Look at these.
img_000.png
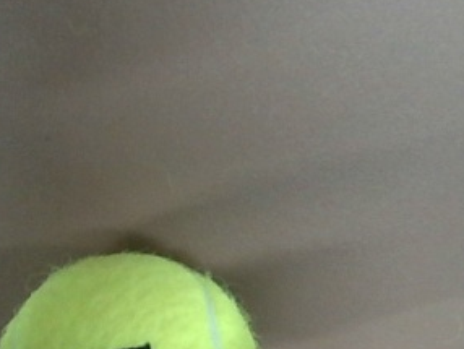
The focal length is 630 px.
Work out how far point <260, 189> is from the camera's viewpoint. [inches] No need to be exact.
7 inches
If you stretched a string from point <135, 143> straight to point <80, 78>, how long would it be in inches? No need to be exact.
1 inch
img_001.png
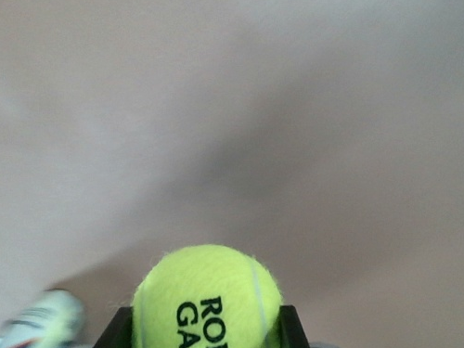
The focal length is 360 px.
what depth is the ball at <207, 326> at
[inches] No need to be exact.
5 inches
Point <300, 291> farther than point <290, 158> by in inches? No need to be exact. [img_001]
3 inches
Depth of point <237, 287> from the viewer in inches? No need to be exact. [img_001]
5 inches
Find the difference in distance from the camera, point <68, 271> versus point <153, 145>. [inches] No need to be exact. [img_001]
4 inches
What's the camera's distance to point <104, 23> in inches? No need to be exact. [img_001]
14 inches
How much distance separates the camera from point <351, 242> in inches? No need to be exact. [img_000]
7 inches
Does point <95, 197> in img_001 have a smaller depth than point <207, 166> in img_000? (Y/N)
N
